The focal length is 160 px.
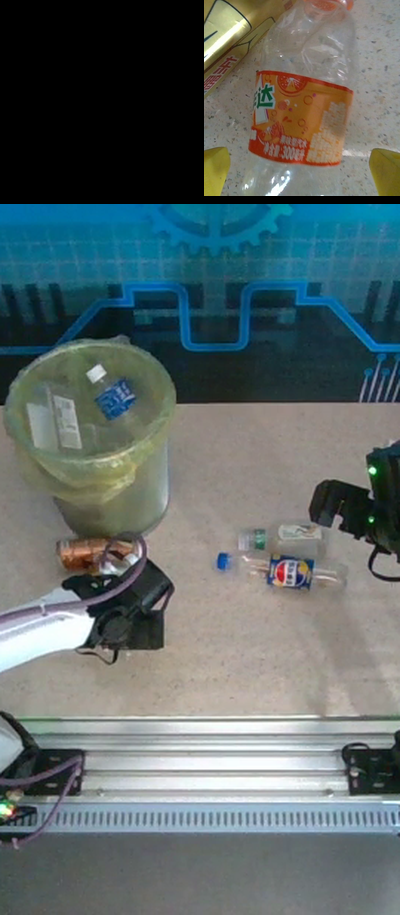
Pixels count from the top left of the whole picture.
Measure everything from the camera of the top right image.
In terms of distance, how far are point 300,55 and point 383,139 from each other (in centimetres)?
9.9

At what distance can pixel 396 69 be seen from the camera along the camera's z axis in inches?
4.81

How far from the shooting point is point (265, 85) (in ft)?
0.257

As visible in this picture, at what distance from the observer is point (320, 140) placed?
0.246 ft

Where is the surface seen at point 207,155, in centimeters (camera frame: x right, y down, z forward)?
(-4.7, 2.8, 7.6)

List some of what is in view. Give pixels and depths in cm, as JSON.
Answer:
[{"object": "orange-labelled bottle", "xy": [303, 123], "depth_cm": 7.2}]

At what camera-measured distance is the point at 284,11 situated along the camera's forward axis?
8.9cm

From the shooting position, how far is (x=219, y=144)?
0.131 metres

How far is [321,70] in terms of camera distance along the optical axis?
76 millimetres

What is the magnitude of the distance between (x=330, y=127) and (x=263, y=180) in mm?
40

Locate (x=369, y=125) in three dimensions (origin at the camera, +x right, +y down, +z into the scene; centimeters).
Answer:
(5.4, 2.1, 12.7)

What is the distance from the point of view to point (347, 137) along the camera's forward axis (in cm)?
12.9

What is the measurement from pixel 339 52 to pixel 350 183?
11.0 cm

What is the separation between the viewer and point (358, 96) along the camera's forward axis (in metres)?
0.125

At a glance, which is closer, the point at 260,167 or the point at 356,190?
the point at 260,167

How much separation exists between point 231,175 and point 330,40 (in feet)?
0.439

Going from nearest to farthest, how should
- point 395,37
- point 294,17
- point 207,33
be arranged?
point 207,33 < point 294,17 < point 395,37

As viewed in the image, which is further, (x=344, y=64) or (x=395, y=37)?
(x=395, y=37)
